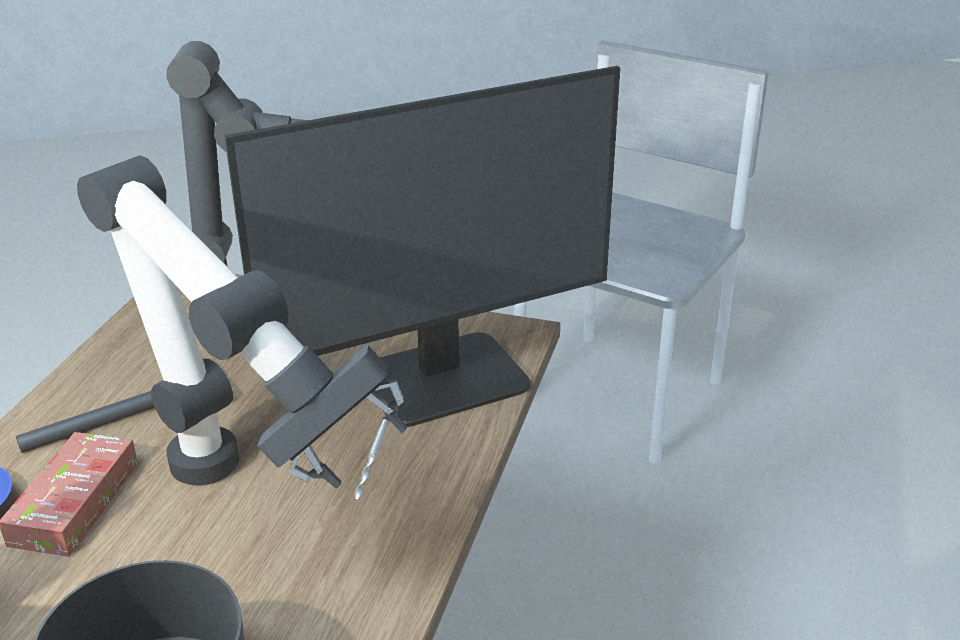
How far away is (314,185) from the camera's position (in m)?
1.358

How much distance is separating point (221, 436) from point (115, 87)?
3.194m

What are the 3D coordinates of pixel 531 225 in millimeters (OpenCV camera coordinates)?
(73, -134, 1538)

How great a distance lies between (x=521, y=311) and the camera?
2.606 meters

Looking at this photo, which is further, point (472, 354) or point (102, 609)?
point (472, 354)

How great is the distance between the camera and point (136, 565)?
113.7cm

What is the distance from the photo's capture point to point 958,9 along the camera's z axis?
488.6cm

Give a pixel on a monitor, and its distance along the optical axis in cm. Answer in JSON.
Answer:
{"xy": [432, 224], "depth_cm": 146.4}

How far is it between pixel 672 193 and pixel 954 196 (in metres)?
0.983

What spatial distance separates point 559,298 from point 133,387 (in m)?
1.807

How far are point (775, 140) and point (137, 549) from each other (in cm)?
344.9

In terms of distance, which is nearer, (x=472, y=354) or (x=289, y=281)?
(x=289, y=281)

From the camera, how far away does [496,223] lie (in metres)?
1.510

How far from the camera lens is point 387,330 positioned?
1.517m

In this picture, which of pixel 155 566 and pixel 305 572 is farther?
pixel 305 572

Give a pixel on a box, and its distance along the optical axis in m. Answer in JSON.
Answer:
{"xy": [69, 494], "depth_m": 1.341}

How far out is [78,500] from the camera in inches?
52.41

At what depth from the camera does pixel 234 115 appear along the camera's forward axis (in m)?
1.509

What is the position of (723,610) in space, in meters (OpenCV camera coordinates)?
(0.495, 0.590, 2.202)
